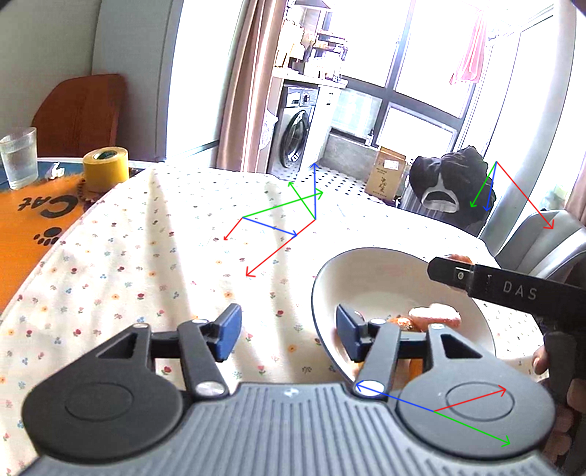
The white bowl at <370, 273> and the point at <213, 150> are 99 centimetres apart.
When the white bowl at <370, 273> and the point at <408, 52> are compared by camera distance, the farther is the point at <408, 52>.
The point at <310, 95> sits 173 centimetres from the camera.
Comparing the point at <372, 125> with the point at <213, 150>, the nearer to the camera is the point at <213, 150>.
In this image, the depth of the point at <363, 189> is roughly 251 centimetres.
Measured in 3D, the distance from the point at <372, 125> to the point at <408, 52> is 90 centimetres.
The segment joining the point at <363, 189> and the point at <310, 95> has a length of 110 centimetres.
